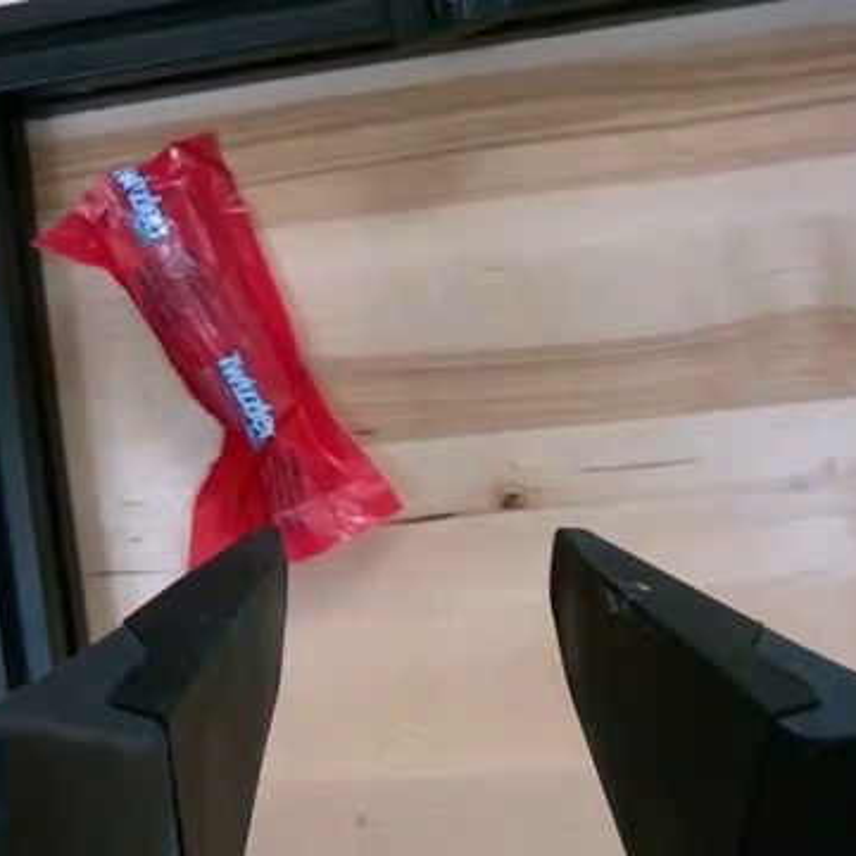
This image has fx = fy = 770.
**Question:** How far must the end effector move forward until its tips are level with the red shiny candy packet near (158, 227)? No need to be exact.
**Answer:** 9 cm

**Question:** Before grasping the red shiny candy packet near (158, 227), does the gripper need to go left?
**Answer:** yes

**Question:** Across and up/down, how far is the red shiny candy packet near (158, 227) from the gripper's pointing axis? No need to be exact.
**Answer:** left by 6 cm, then up by 4 cm

